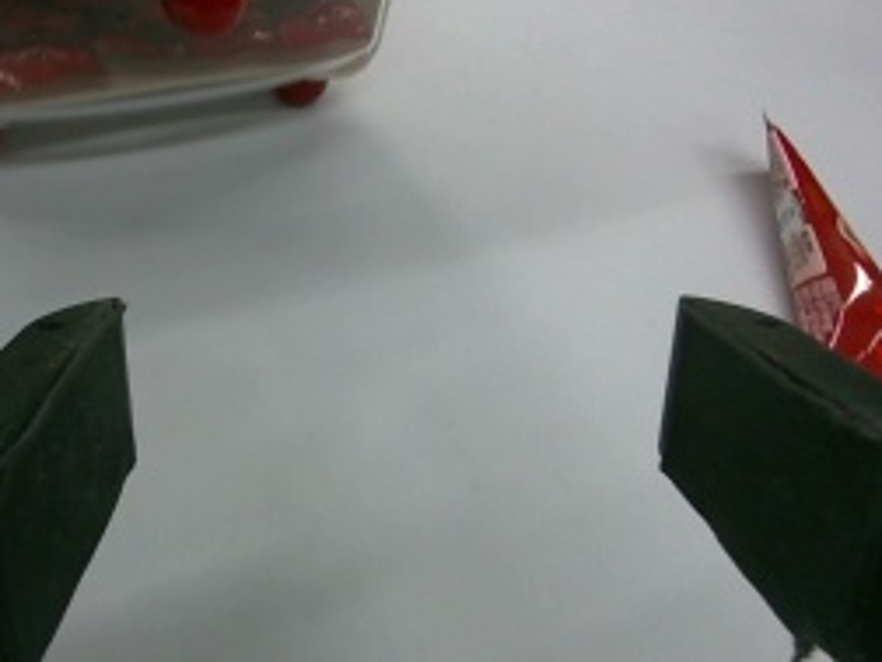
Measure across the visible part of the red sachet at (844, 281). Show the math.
Physical span ≈ 2.1 cm
Edge pixels: (800, 312), (872, 263)
Span in the image = √((872 − 800)² + (312 − 263)²) = 87 px
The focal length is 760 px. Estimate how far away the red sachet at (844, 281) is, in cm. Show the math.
Distance from the camera = focal length × physical span / span in the image = 760 × 2.1 / 87 = 18.3 cm
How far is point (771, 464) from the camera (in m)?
0.077
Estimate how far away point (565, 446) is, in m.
0.159
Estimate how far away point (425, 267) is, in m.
0.188
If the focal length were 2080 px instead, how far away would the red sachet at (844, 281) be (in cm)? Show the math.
Distance from the camera = focal length × physical span / span in the image = 2080 × 2.1 / 87 = 50.2 cm
